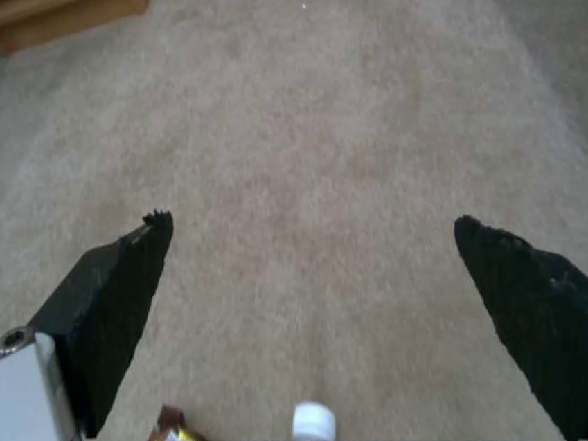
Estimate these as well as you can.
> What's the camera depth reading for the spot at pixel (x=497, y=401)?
25.3 cm
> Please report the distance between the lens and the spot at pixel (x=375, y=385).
27.5 cm
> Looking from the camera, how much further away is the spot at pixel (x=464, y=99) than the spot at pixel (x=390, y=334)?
12.7 cm
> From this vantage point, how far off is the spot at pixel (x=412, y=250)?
33.1 cm
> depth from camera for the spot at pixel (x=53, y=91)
67.9 cm
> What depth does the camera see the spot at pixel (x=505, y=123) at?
38.7 cm
